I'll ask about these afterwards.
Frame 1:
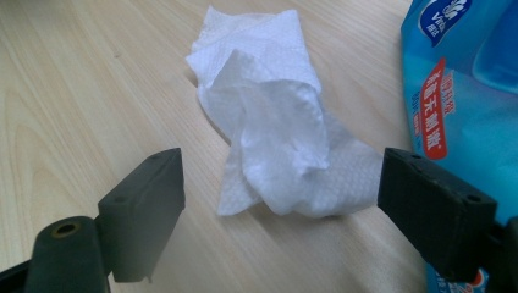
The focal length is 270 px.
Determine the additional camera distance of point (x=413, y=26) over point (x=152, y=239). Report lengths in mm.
95 millimetres.
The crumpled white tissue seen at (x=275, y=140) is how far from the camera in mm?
127 millimetres.
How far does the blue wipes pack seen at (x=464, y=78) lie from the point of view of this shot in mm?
110 millimetres.
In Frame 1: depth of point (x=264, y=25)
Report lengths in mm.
189 millimetres.
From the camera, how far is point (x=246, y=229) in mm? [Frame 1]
132 millimetres.
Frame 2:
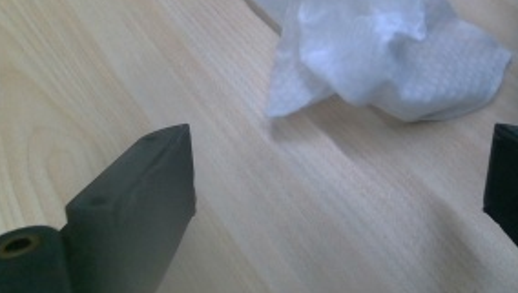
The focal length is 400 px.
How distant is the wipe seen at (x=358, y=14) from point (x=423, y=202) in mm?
65 millimetres.
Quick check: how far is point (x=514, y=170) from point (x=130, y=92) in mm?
136 millimetres.
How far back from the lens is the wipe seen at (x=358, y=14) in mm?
126 millimetres.
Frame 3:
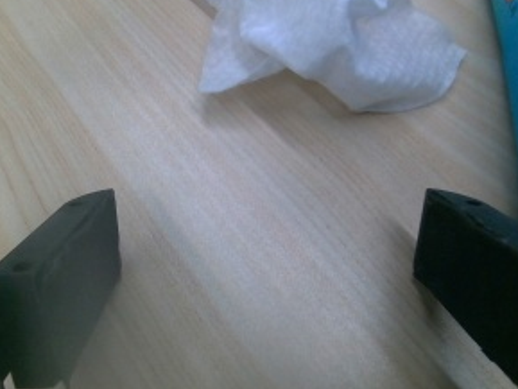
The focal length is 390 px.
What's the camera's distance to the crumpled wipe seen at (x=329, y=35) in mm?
101 millimetres.
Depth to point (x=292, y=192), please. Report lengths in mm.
113 millimetres.
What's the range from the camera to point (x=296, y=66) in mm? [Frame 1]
150 millimetres.
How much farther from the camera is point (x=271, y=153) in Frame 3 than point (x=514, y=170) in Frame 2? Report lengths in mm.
41 millimetres.
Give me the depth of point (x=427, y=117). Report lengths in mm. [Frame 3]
128 millimetres.
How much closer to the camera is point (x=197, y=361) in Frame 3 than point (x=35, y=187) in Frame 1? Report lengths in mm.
61 millimetres.
